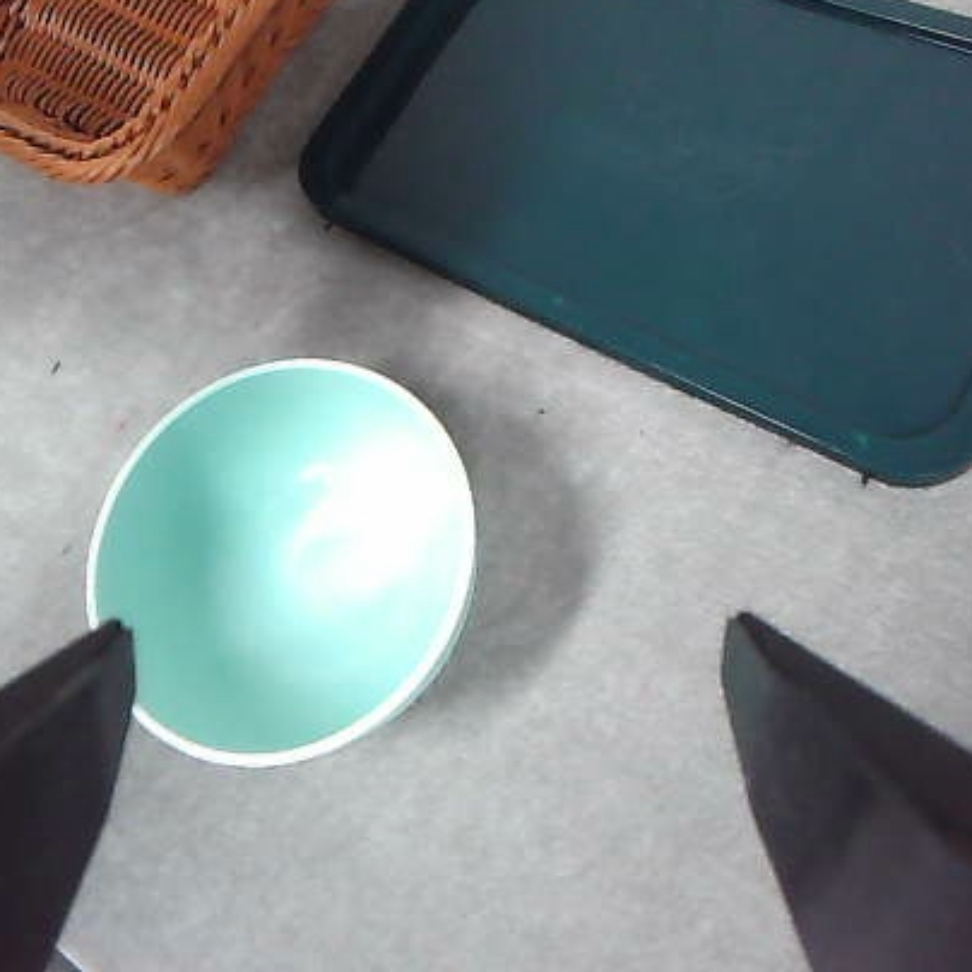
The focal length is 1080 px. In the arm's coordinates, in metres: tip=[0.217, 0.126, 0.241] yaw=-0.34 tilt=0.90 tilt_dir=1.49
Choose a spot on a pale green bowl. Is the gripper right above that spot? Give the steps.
Pale green bowl: pixel (282, 552)
Where the gripper would land: (662, 841)
Offset right in the picture ≈ -0.120 m
Offset up in the picture ≈ 0.094 m
Picture right, in the arm's axes = (cos(yaw), sin(yaw)) = (cos(-0.34), sin(-0.34)) = (0.943, -0.333)
Picture up, in the arm's axes = (-sin(yaw), cos(yaw)) = (0.333, 0.943)
Move = offset right × picture right + offset up × picture up = -0.120 × (0.943, -0.333) + 0.094 × (0.333, 0.943) = (-0.082, 0.129) m
Goal = tip + move = (0.217, 0.126) + (-0.082, 0.129) = (0.135, 0.255) m
Distance to move = √((-0.082)² + 0.129²) = 0.153 m
Lined up (within 0.02 m)? 0.153 ≥ 0.02, so no
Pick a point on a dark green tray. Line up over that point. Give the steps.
Dark green tray: pixel (819, 200)
Where the gripper would land: (662, 841)
Offset right in the picture ≈ 0.072 m
Offset up in the picture ≈ 0.198 m
Picture right, in the arm's axes = (cos(yaw), sin(yaw)) = (cos(-0.34), sin(-0.34)) = (0.943, -0.333)
Picture up, in the arm's axes = (-sin(yaw), cos(yaw)) = (0.333, 0.943)
Move = offset right × picture right + offset up × picture up = 0.072 × (0.943, -0.333) + 0.198 × (0.333, 0.943) = (0.134, 0.163) m
Goal = tip + move = (0.217, 0.126) + (0.134, 0.163) = (0.351, 0.289) m
Distance to move = √(0.134² + 0.163²) = 0.211 m
Lined up before moving (within 0.02 m)? 0.211 ≥ 0.02, so no
